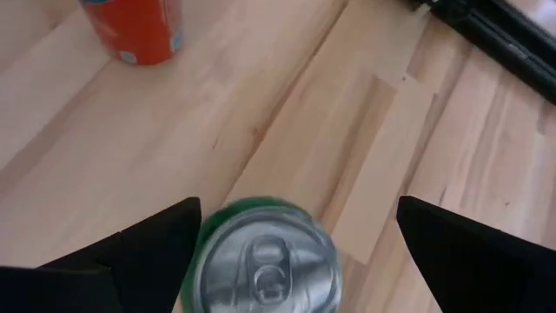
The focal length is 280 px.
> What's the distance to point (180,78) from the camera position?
9.4 in
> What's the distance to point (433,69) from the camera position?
12.6 in
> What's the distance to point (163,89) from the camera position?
9.2 in
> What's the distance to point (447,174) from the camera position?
11.5 in
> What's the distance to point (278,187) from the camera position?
9.4 in
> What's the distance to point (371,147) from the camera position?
10.8 in
